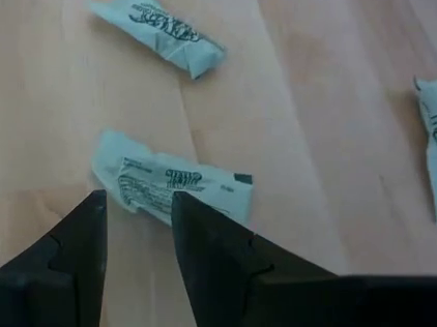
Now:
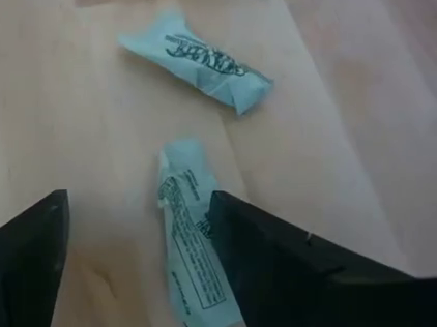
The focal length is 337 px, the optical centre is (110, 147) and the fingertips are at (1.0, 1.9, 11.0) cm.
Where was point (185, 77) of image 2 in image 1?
[146, 41]
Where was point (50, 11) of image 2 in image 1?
out of view
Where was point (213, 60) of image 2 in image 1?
[171, 27]
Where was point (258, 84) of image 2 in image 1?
[211, 50]
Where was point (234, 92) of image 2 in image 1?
[189, 57]
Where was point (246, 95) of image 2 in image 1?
[200, 60]
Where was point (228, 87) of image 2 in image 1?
[183, 52]
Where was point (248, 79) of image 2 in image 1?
[201, 45]
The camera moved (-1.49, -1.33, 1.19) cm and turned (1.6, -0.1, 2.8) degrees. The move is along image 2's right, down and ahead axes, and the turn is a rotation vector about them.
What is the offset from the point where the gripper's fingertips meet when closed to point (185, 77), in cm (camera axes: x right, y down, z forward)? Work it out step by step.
In image 1: (146, 41)
Lens distortion: small
Without the rotation = (146, 41) rotated by (-1.6, 0.1, -2.8) degrees = (141, 50)
Parallax in x = 141 − 185 = -44 px
Pixels from centre = 141 − 110 = 31 px
Depth = (focal length × move right − pixels from centre × move ahead) ÷ parallax = (337 × (-1.49) − 31 × 1.19) ÷ (-44) = (-502.13 − 36.89) ÷ (-44) = -539.02 ÷ (-44) = 12.3 cm
Right of the camera = (x − centre x) × depth ÷ focal length = (185 − 110) × 12.3 ÷ 337 = 2.7 cm
Down from the camera = (y − centre y) × depth ÷ focal length = (77 − 147) × 12.3 ÷ 337 = -2.6 cm
Offset = (right, down, depth) − fingertips = (2.7, -2.6, 12.3) − (1.0, 1.9, 11.0) = (1.7, -4.5, 1.3) cm
Would the fingertips close on that exact spot? no
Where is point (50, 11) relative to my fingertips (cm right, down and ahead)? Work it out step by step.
In image 1: out of view, so can't triangulate
Estimated depth ≈ 13.4 cm
Right of the camera = (x − centre x) × depth ÷ focal length = (50 − 110) × 13.4 ÷ 337 = -2.4 cm
Down from the camera = (y − centre y) × depth ÷ focal length = (11 − 147) × 13.4 ÷ 337 = -5.4 cm
Offset = (right, down, depth) − fingertips = (-2.4, -5.4, 13.4) − (1.0, 1.9, 11.0) = (-3.4, -7.3, 2.4) cm
Would the fingertips close on that exact spot? no
